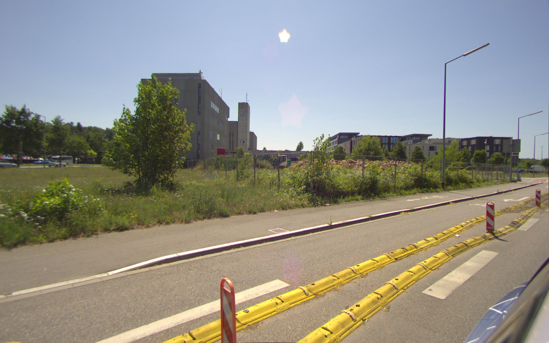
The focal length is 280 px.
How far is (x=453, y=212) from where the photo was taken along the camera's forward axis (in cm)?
999

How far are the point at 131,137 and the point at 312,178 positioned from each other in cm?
820

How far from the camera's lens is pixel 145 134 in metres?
13.6

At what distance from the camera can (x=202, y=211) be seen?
7801 millimetres

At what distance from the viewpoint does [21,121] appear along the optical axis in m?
50.0

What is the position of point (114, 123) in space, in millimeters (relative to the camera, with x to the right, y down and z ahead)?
(-6780, -1872, 12333)

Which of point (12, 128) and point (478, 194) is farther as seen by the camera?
point (12, 128)

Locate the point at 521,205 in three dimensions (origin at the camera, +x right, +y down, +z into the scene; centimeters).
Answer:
(1062, 153, 1201)

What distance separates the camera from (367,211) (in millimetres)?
9290

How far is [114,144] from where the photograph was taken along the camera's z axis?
13477 millimetres

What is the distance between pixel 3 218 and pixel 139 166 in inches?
323

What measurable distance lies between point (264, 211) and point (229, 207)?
1.18 meters

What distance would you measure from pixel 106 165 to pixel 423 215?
1296 cm

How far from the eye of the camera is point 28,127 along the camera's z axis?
4772 centimetres

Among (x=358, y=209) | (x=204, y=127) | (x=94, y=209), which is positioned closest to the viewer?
(x=94, y=209)

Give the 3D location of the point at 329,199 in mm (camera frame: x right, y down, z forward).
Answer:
(2311, 1173, 11151)

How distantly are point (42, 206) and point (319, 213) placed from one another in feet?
22.4

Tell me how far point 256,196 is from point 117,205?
482 cm

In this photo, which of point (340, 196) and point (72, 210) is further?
point (340, 196)

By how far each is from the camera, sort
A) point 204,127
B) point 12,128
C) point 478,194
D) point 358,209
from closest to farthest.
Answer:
point 358,209 < point 478,194 < point 12,128 < point 204,127

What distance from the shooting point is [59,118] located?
58.4 m

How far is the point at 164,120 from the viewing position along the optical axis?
546 inches

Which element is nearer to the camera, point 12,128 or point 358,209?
point 358,209
